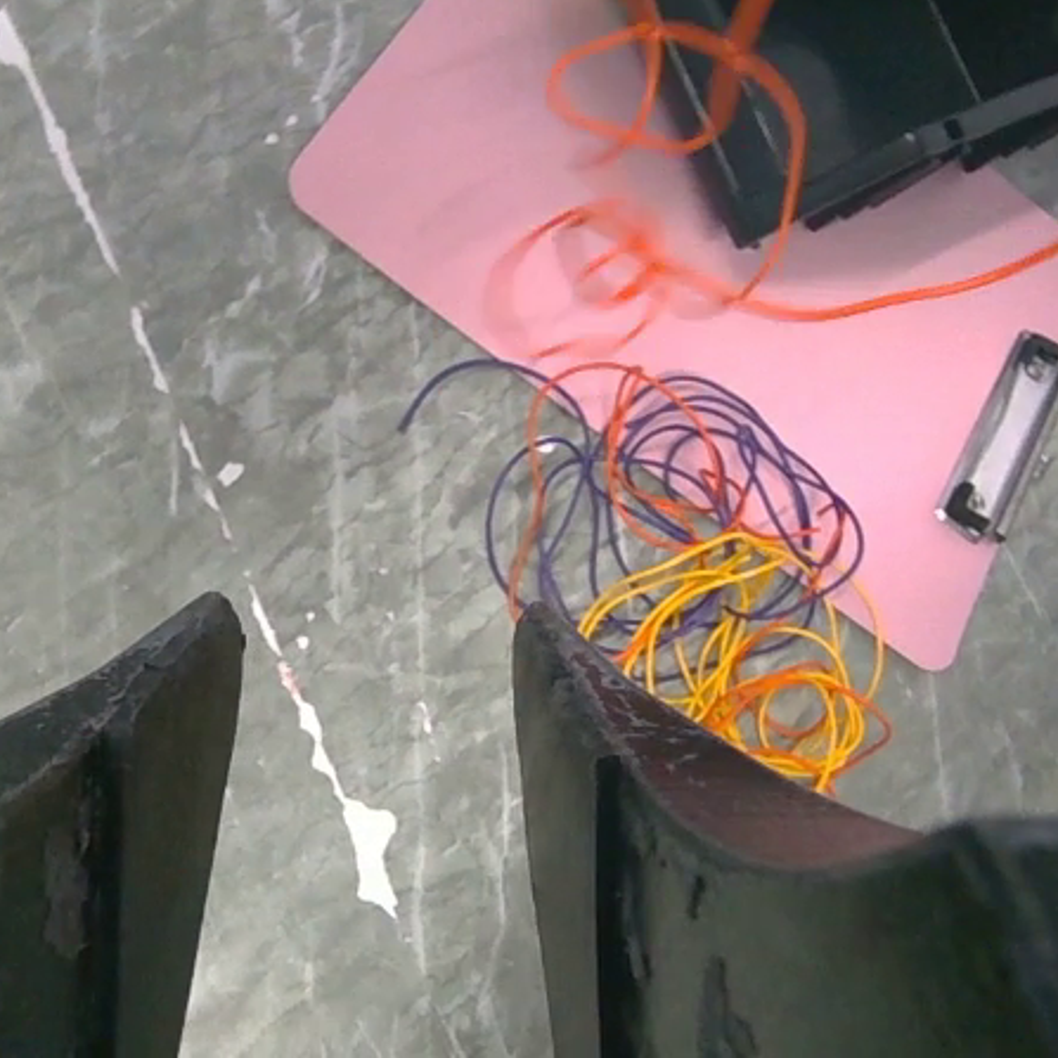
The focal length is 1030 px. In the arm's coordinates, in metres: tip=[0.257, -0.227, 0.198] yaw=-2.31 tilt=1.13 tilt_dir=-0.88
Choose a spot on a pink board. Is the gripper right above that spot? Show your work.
Pink board: pixel (443, 164)
Spot straight below the gripper: (230, 675)
Offset right in the image ≈ 0.067 m
Offset up in the image ≈ 0.187 m
Image right, in the arm's axes = (cos(yaw), sin(yaw)) = (cos(-2.31), sin(-2.31)) = (-0.674, -0.739)
Image up, in the arm's axes = (-sin(yaw), cos(yaw)) = (0.739, -0.674)
Move = offset right × image right + offset up × image up = 0.067 × (-0.674, -0.739) + 0.187 × (0.739, -0.674) = (0.093, -0.176) m
Target = tip + move = (0.257, -0.227) + (0.093, -0.176) = (0.350, -0.403) m
Length of the move = √(0.093² + (-0.176)²) = 0.199 m
Lined up (within 0.02 m)? 0.199 ≥ 0.02, so no
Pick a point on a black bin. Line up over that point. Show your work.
Black bin: pixel (924, 57)
Spot straight below the gripper: (230, 675)
Offset right in the image ≈ 0.285 m
Offset up in the image ≈ 0.275 m
Image right, in the arm's axes = (cos(yaw), sin(yaw)) = (cos(-2.31), sin(-2.31)) = (-0.674, -0.739)
Image up, in the arm's axes = (-sin(yaw), cos(yaw)) = (0.739, -0.674)
Move = offset right × image right + offset up × image up = 0.285 × (-0.674, -0.739) + 0.275 × (0.739, -0.674) = (0.011, -0.396) m
Target = tip + move = (0.257, -0.227) + (0.011, -0.396) = (0.268, -0.623) m
Length of the move = √(0.011² + (-0.396)²) = 0.396 m
Lined up to begin with (within 0.02 m)? 0.396 ≥ 0.02, so no
